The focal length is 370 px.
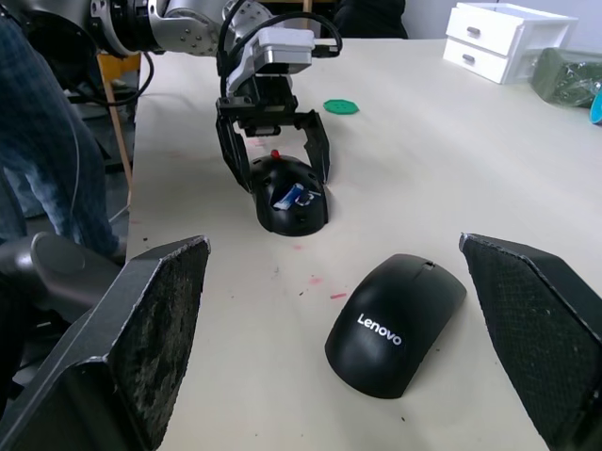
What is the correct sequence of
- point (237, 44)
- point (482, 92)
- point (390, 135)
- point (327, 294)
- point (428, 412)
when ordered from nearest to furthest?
point (428, 412) → point (327, 294) → point (237, 44) → point (390, 135) → point (482, 92)

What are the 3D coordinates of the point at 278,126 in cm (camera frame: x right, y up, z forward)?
(-2.3, 9.9, 36.8)

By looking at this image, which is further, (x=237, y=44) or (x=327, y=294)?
(x=237, y=44)

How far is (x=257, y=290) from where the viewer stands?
0.250 meters

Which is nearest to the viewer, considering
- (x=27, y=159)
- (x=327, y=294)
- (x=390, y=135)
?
(x=327, y=294)

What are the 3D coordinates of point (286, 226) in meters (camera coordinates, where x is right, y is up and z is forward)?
(-0.011, -0.001, 0.290)

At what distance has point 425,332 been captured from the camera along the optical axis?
0.663ft

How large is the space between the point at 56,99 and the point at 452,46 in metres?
0.872

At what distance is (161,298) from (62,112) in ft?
3.244

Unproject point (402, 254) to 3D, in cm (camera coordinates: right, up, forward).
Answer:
(7.4, -2.1, 27.0)

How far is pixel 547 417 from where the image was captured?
0.068 m

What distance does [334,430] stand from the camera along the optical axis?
183 mm

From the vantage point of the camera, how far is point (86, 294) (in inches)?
17.16

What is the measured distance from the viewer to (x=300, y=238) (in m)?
0.295

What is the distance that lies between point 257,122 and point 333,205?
10.8 cm

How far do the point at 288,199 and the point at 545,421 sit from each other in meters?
0.242

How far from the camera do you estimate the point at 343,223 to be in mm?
313

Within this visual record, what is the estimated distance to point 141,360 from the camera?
0.062 meters

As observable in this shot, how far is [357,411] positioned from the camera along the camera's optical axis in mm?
192

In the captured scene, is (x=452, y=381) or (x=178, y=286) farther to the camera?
(x=452, y=381)

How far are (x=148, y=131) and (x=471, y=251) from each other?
0.407 metres

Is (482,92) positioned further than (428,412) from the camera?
Yes

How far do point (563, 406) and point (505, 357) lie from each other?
0.058 ft
